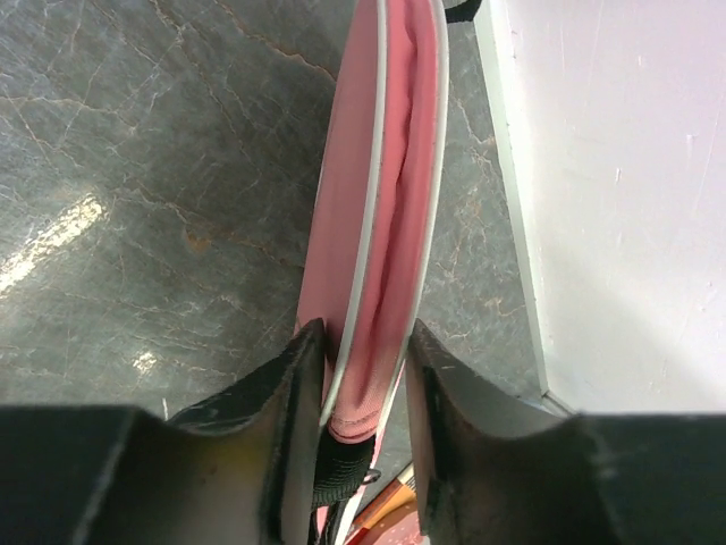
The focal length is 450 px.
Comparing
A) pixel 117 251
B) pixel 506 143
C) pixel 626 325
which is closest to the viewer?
pixel 117 251

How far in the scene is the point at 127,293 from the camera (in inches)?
11.12

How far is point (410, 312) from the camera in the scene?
132 millimetres

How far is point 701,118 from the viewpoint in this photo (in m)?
0.296

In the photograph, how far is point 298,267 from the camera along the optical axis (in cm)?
35.7

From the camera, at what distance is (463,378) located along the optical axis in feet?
0.302

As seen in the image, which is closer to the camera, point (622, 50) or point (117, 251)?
point (117, 251)

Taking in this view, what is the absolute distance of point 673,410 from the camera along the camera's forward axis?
0.615 m

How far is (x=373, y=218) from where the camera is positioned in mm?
125

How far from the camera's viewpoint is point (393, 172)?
12.4 centimetres

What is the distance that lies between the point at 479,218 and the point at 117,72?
1.157 feet

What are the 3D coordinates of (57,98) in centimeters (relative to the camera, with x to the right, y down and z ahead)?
(-15.2, -8.5, 21.3)

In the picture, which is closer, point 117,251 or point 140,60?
point 140,60

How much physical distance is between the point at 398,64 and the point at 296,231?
0.740ft

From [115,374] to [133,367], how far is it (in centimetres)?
1.2

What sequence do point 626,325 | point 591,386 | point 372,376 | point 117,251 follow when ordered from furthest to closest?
point 591,386 → point 626,325 → point 117,251 → point 372,376

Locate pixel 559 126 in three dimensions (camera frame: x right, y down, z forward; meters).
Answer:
(0.171, -0.132, 0.397)

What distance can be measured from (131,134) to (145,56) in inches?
1.63

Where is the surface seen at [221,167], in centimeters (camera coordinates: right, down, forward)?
(-9.3, -6.7, 27.9)

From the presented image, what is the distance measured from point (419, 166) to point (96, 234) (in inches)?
8.51

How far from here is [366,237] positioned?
126 mm

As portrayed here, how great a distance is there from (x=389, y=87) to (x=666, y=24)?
0.830ft

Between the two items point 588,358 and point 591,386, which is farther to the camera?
point 591,386
